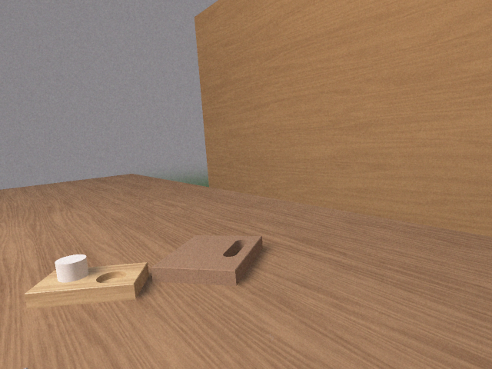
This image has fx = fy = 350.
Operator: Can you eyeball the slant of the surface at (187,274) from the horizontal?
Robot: Approx. 90°.
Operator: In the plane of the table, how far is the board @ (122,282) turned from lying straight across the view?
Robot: Approx. 3°.
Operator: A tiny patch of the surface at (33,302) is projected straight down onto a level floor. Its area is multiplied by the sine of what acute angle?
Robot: Approx. 0°.
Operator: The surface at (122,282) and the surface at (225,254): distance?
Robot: Approx. 3 in.
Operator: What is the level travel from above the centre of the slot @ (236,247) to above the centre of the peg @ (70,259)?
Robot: Approx. 5 in.
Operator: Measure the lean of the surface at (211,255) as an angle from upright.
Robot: Approx. 90°.
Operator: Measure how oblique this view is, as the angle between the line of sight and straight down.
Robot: Approx. 82°.
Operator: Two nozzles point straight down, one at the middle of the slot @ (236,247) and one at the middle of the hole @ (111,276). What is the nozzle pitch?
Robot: Approx. 4 in.
